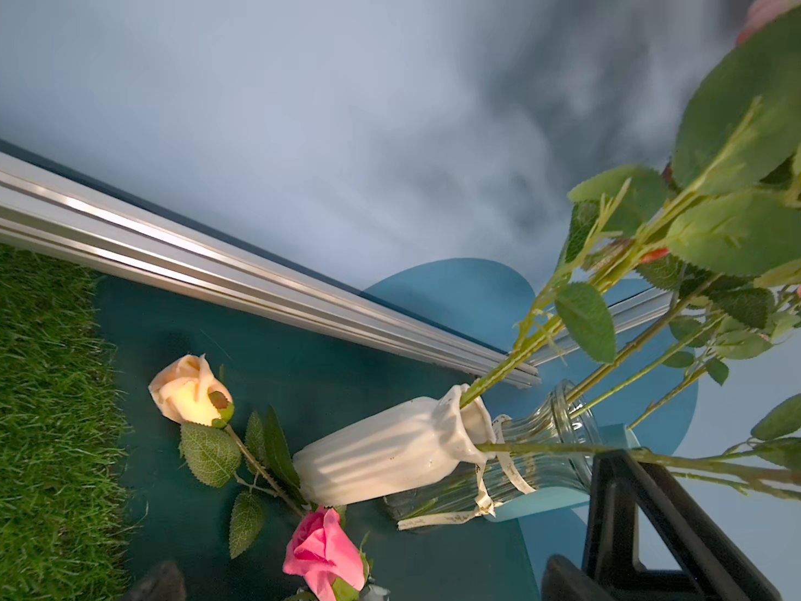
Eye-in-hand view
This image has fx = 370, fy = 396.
How far left/right must the TCP travel to sit in line with the white vase at [396, 452]?
[1] left by 2.3 centimetres [2] right by 2.3 centimetres
2

Report the distance the white vase at [396, 452] lies ahead of the fingertips along the gripper's heading.
[1] 53.1 centimetres [2] 13.5 centimetres [3] 26.8 centimetres [4] 105.4 centimetres
2

